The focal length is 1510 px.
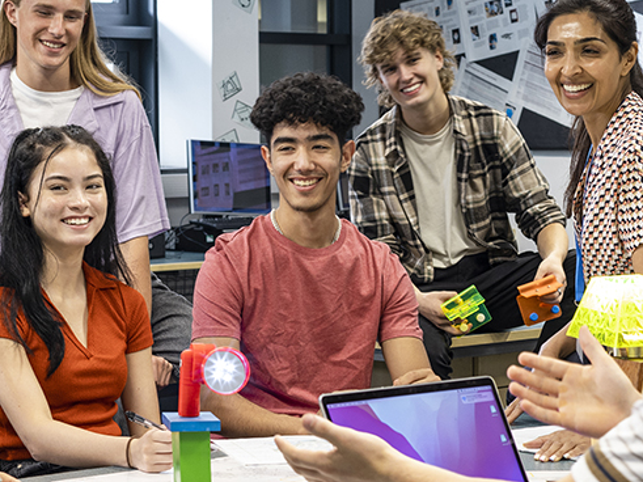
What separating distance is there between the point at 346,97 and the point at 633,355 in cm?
90

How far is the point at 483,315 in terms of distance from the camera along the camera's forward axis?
3424 millimetres

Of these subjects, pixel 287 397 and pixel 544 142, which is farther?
pixel 544 142

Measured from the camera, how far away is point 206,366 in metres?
2.16

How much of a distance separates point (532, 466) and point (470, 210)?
5.59 feet

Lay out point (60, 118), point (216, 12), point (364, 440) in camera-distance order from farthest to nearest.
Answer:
point (216, 12), point (60, 118), point (364, 440)

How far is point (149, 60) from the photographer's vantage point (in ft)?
23.1

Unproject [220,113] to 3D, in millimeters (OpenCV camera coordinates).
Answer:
(-444, -566, 6750)

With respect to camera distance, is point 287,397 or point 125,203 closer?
point 287,397

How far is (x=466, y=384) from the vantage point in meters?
1.91

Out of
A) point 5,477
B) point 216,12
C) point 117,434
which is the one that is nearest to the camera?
point 5,477

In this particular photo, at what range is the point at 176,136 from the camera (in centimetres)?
694

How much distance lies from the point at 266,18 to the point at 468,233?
11.7 feet

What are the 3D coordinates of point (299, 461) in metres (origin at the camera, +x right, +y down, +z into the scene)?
(-0.02, 0.22, 1.54)

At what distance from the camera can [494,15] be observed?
7068 mm

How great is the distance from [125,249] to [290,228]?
0.69m

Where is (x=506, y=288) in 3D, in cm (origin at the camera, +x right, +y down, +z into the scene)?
(48, 12, 392)

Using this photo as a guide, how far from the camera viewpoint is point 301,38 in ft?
24.3

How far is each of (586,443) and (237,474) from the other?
21.7 inches

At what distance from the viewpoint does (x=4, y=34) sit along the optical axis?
3580 millimetres

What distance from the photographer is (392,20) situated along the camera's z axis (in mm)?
3856

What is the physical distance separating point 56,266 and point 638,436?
1516 millimetres

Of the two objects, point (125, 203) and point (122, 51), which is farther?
point (122, 51)
